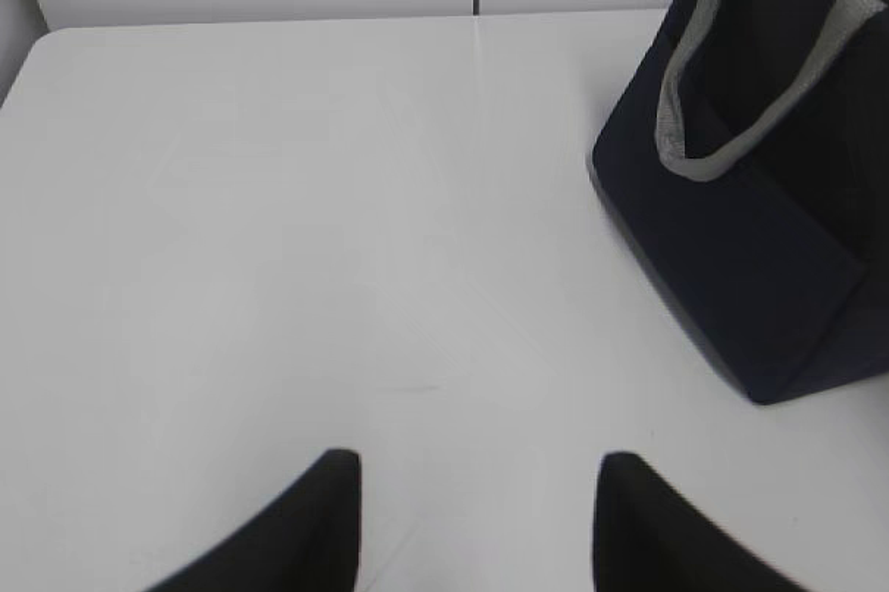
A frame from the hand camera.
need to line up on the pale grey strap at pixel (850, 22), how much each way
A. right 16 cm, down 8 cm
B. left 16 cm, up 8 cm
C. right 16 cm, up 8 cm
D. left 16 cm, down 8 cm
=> C
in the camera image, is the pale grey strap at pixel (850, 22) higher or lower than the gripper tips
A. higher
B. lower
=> A
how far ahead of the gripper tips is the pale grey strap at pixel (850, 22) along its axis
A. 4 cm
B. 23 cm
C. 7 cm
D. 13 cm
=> B
